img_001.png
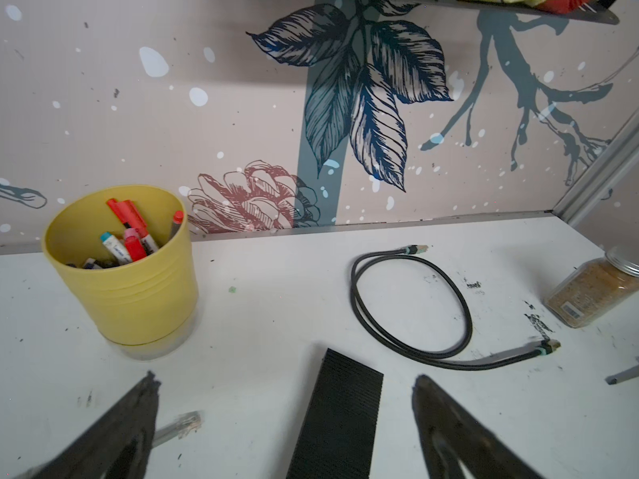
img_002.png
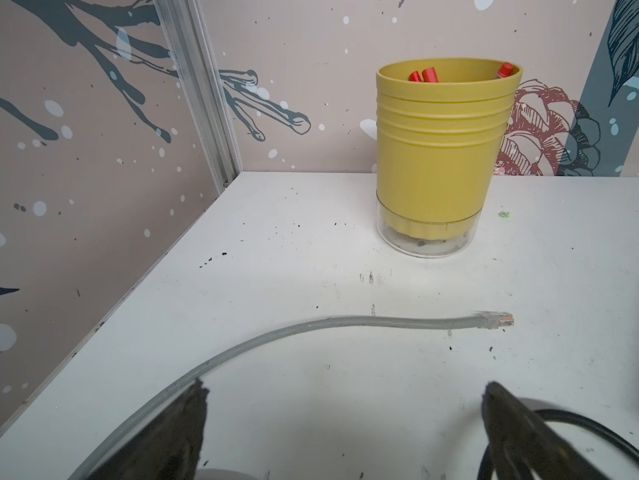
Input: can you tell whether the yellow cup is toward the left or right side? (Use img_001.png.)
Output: left
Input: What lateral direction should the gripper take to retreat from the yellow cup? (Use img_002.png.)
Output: left
